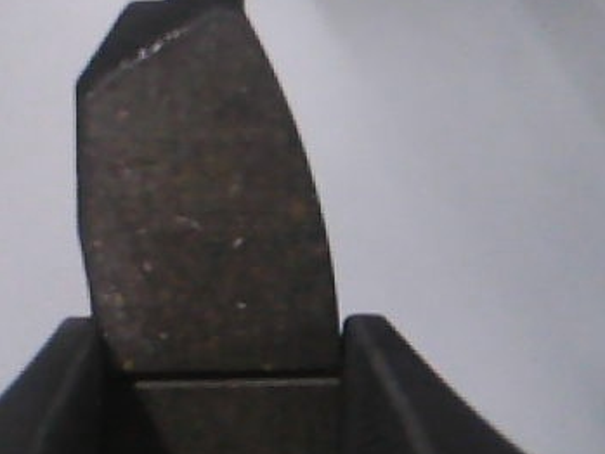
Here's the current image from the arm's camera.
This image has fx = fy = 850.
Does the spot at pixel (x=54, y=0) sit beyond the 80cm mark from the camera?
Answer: Yes
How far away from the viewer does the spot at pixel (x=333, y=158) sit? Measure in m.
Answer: Roughly 1.510m
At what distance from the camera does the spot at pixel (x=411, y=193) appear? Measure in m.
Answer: Roughly 1.510m
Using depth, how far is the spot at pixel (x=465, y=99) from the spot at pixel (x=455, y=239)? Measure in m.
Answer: Roughly 0.356m
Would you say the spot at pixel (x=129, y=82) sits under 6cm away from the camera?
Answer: No
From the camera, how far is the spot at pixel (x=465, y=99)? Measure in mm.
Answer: Roughly 1694mm
